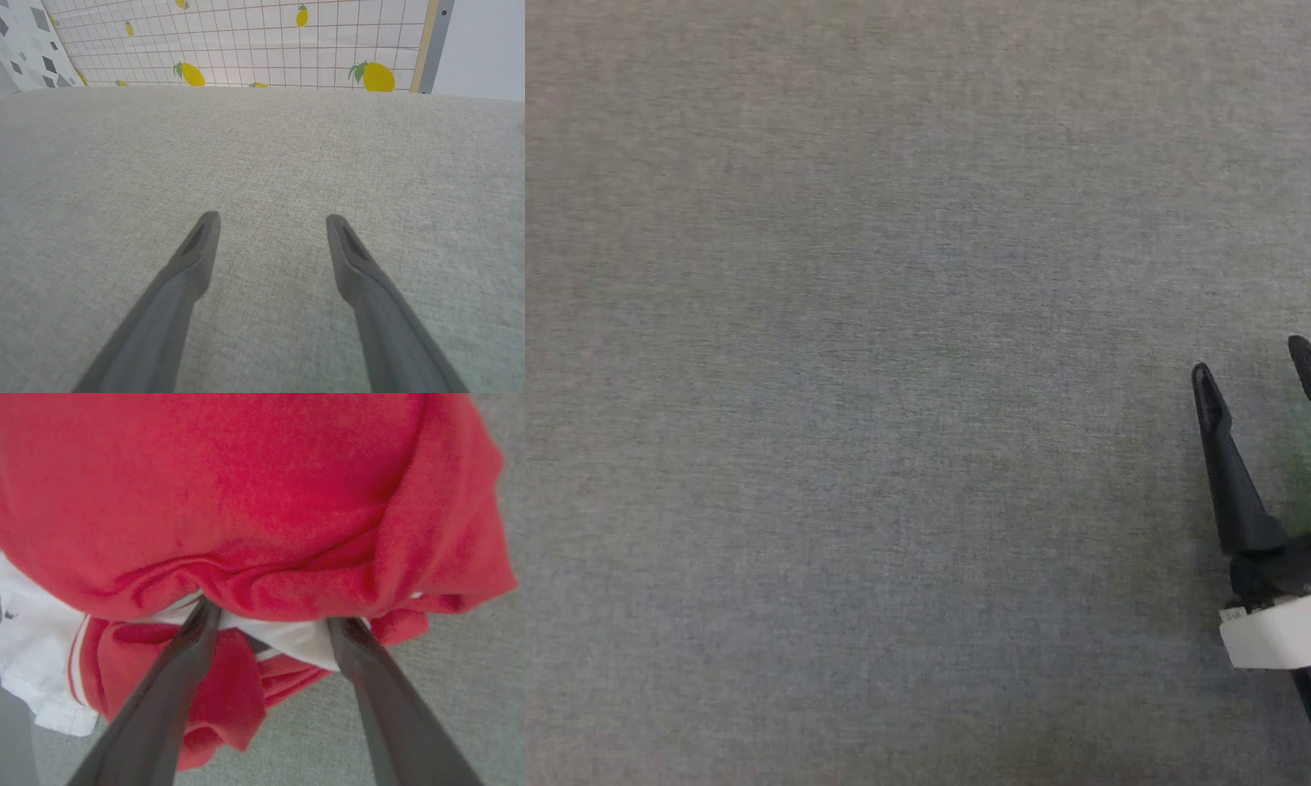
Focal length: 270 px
From the viewpoint of this photo, pixel (63,566) is 92 millimetres away.
From the viewpoint of this photo, the white sleeve @ (31,644) is 132 millimetres away.
From the viewpoint of this photo, pixel (141,523) is 88 millimetres away.
